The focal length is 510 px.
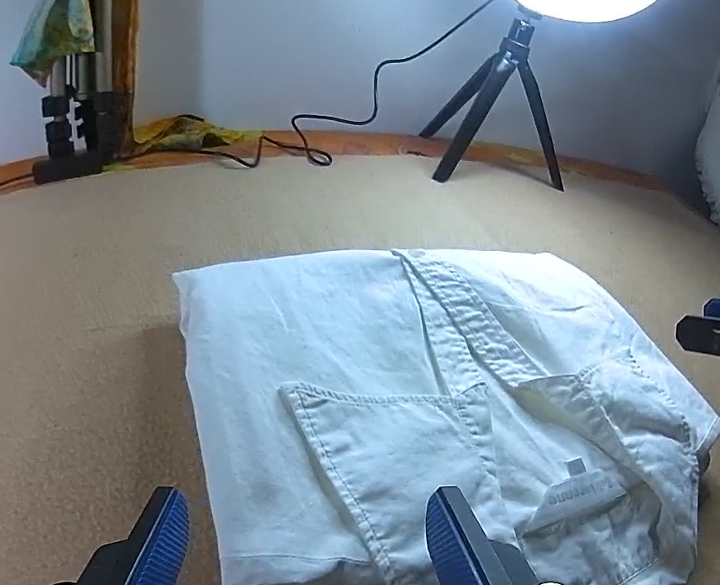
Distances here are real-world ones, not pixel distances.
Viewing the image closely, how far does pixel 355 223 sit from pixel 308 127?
0.232 metres

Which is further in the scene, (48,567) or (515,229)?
(515,229)

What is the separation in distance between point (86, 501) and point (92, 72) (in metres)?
0.393

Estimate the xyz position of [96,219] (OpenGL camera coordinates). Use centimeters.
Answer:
(-20.0, 6.1, -35.3)

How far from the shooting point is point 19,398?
0.208 meters

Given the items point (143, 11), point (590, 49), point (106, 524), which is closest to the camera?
point (106, 524)

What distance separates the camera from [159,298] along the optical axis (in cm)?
28.6

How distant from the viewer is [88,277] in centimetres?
29.3

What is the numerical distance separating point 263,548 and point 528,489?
0.109 meters

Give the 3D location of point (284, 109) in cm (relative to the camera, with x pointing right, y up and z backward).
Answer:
(-8.1, 21.0, -55.1)

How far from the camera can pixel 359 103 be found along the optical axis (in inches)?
22.79

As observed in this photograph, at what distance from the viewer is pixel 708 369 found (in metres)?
0.330

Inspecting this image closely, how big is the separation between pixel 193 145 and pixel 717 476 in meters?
0.517

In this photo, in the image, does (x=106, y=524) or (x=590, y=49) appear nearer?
(x=106, y=524)

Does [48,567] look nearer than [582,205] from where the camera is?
Yes

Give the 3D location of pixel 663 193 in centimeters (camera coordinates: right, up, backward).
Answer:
(51.6, 18.3, -74.8)

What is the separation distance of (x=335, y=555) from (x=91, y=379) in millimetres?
155

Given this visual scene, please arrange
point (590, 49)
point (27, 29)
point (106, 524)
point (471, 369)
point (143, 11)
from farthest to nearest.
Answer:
point (590, 49), point (143, 11), point (27, 29), point (471, 369), point (106, 524)

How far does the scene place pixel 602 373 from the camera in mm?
246

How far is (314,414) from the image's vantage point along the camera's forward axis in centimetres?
19.0

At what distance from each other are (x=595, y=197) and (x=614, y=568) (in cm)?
52.2

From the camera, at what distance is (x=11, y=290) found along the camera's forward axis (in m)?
0.274

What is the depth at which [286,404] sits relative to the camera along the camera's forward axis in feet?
0.634
